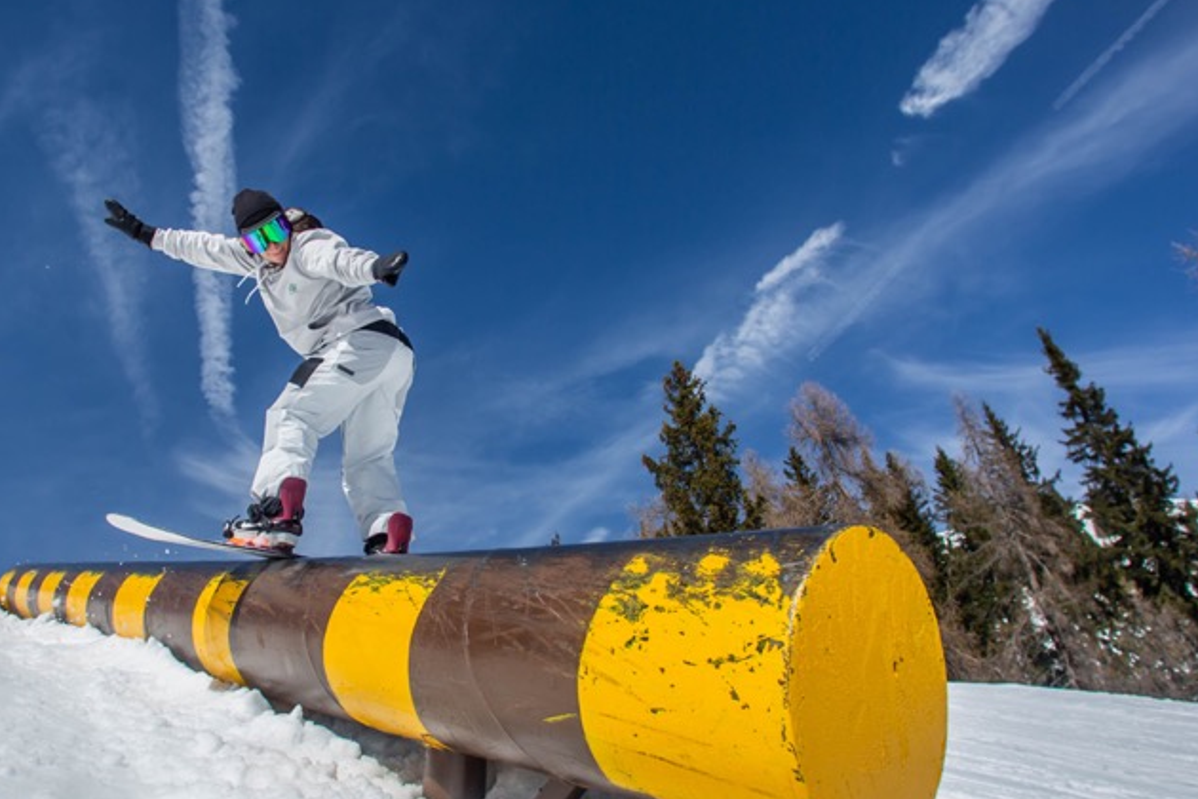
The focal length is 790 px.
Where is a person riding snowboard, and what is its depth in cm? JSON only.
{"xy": [329, 370], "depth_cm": 331.3}
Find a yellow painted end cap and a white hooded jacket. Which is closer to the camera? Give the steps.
Yellow painted end cap: pixel (868, 695), depth ≈ 144.5 cm
White hooded jacket: pixel (293, 286), depth ≈ 350.2 cm
Comparison: 144.5 < 350.2
Closer to the camera: yellow painted end cap
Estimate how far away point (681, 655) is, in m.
1.440
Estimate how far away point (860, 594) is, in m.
1.444
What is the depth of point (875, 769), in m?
1.449
